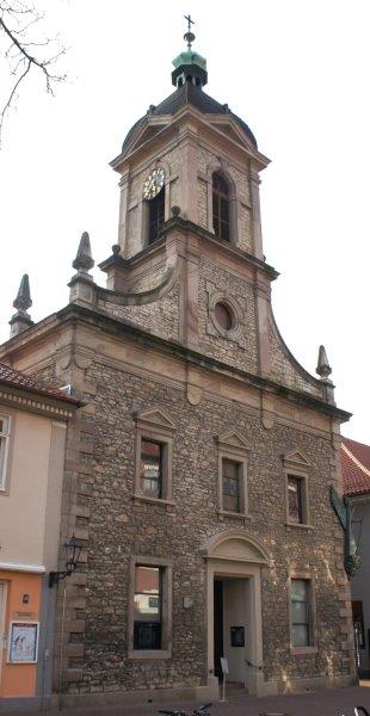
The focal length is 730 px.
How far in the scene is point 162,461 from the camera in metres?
18.6

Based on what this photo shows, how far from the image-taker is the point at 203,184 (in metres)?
23.6

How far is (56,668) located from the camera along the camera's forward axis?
47.6ft

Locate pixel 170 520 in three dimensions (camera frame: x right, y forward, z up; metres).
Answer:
(-0.37, 18.03, -4.02)

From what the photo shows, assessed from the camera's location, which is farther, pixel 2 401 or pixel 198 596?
pixel 198 596

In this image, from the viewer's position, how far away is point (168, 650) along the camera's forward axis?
56.0 feet

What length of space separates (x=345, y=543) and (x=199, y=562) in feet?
23.8

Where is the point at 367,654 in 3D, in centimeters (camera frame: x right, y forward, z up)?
(678, 2723, -1105)

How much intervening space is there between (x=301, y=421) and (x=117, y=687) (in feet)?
35.4

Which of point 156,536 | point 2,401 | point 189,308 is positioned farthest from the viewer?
point 189,308

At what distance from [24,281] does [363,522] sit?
53.4 ft

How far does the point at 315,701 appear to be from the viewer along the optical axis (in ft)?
60.5

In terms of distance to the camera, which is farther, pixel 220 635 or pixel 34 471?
pixel 220 635

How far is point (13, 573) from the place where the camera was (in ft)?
46.8

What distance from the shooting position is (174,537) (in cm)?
1803

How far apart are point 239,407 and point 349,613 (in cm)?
793

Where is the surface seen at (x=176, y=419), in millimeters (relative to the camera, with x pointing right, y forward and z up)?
(-233, 19062, -1603)

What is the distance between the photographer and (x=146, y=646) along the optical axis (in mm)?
16812

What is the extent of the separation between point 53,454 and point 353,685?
13389 mm

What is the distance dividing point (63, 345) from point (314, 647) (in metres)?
11.9

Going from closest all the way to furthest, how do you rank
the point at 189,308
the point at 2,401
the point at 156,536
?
the point at 2,401
the point at 156,536
the point at 189,308

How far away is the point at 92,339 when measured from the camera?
1748 centimetres

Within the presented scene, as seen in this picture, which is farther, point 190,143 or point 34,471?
point 190,143
